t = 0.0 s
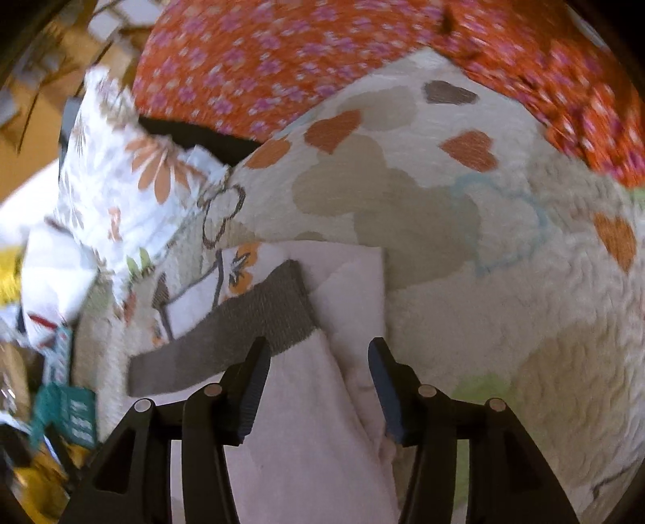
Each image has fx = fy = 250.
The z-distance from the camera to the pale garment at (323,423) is 156 mm.
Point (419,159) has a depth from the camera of 213 mm.
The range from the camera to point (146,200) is 356 mm.
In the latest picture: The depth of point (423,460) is 46 mm.
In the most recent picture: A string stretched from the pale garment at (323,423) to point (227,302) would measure 162 mm.
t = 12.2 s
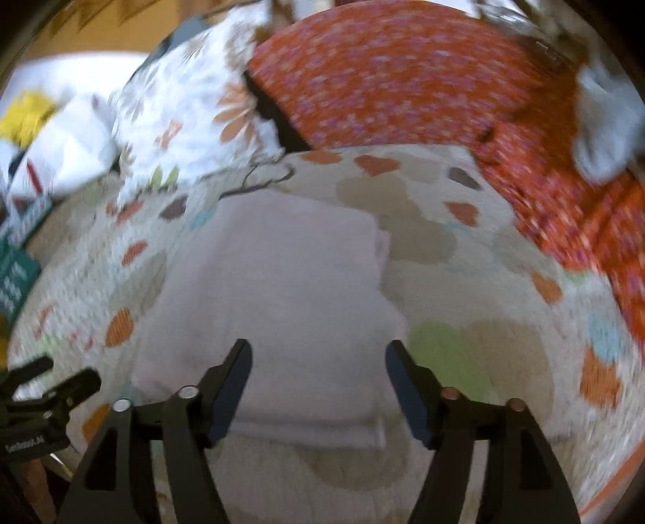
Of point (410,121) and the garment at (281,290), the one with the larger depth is point (410,121).
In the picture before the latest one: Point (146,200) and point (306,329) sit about 387 mm from each other.
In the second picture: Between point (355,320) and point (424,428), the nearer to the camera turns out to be point (424,428).
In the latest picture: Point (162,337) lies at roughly 175 mm from the camera.
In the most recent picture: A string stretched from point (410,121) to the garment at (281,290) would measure 524 mm.
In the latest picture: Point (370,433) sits 140 mm from the camera.
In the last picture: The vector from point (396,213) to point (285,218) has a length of 157 mm.
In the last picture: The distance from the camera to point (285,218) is 283 mm.
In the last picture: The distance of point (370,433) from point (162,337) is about 178 mm.
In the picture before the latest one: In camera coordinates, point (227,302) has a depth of 256 mm.
